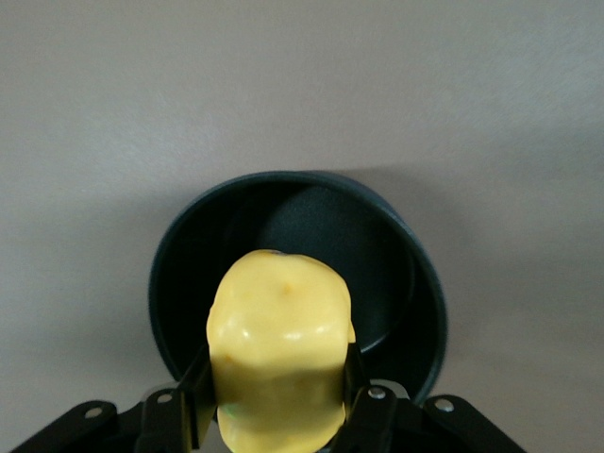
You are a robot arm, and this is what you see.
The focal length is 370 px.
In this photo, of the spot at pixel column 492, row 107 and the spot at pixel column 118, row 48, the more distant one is the spot at pixel column 118, row 48.
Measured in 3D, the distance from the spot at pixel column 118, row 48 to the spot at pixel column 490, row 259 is 31.7 centimetres.
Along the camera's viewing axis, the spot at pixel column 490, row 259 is 25.5 centimetres out.
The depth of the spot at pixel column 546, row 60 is 22.3 centimetres.
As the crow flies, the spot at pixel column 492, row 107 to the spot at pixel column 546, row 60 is 3.9 centimetres.
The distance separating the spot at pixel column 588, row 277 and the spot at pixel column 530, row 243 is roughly 4.5 centimetres.
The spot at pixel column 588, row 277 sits 24.6 centimetres from the camera.
